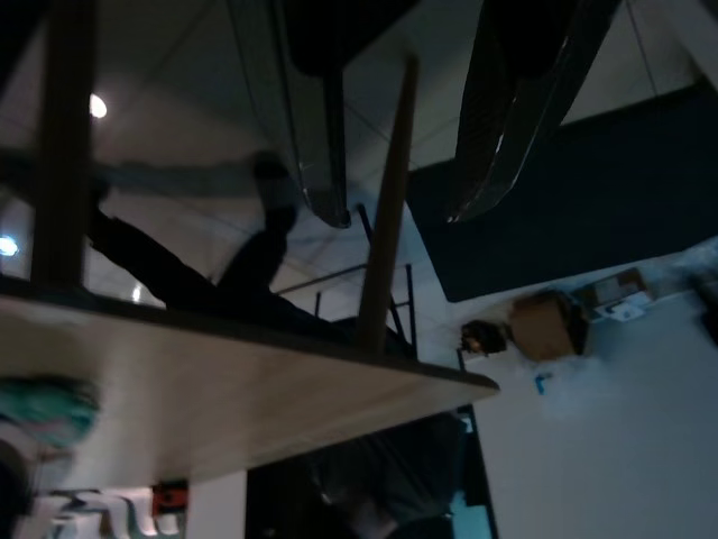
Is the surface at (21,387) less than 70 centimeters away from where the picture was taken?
Yes
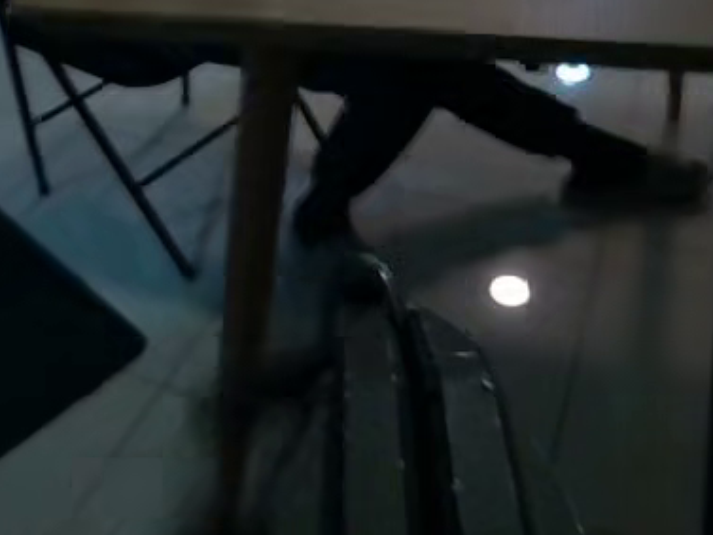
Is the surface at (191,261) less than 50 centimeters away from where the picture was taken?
No
